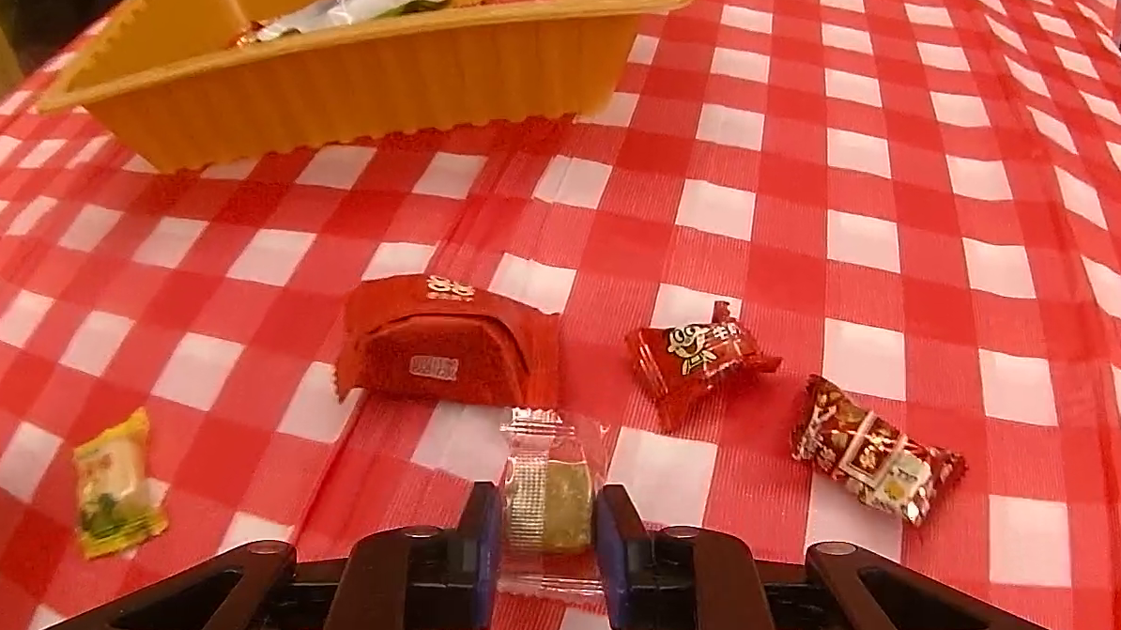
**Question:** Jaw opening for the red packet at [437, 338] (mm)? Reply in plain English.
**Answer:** The width of the red packet at [437, 338] is 33 mm.

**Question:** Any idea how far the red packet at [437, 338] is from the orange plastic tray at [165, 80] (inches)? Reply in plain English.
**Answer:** The real-world distance between the red packet at [437, 338] and the orange plastic tray at [165, 80] is approximately 6.3 in.

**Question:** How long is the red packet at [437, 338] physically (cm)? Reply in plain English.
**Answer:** The true length of the red packet at [437, 338], not its pixel size, is 6.0 cm.

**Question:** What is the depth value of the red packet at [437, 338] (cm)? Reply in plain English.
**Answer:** In this image, the depth of the red packet at [437, 338] is roughly 19.0 cm.

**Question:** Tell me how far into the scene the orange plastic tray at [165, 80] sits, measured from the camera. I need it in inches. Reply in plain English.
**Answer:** The orange plastic tray at [165, 80] lies at roughly 9.1 in from the camera.

